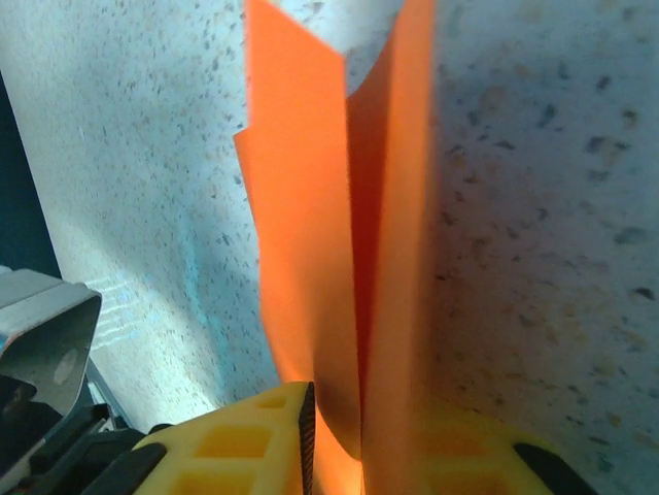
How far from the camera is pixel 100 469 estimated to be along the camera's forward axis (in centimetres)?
12.5

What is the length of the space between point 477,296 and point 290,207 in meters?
0.048

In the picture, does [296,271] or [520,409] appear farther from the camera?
[296,271]

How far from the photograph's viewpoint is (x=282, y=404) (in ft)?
0.253

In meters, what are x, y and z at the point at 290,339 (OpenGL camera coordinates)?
(-0.012, -0.026, -0.117)

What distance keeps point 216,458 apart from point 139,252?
206 millimetres

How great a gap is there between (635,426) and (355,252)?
0.183 ft

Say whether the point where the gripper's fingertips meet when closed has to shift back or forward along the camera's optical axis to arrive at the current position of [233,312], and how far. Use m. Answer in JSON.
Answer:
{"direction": "forward", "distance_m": 0.067}

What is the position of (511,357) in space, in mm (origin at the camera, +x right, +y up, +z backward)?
(33, -19, -73)

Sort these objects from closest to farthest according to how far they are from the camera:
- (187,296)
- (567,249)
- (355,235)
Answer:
1. (567,249)
2. (355,235)
3. (187,296)

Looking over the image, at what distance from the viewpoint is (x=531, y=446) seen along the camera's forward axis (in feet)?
0.199

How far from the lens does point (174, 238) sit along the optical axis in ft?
0.616

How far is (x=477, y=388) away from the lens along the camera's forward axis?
3.18 inches

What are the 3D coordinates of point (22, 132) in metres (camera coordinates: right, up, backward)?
(-0.382, 0.147, -0.493)

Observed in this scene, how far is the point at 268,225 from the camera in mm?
109

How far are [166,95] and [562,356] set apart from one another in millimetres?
155

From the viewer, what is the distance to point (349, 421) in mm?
91

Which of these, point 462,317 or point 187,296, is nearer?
point 462,317

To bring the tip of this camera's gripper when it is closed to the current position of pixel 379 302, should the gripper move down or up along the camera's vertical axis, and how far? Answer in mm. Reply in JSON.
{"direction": "up", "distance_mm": 24}

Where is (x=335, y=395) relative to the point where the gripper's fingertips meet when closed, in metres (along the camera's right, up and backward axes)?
(0.000, 0.001, -0.001)

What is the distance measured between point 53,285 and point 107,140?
14.7cm

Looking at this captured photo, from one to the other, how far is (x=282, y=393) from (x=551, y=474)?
0.048 m

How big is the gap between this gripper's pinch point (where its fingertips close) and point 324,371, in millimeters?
8

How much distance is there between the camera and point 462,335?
8.0 cm

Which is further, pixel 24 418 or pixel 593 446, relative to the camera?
pixel 24 418

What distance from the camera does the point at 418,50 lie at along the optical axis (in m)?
0.071

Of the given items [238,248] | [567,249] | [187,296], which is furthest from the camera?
[187,296]
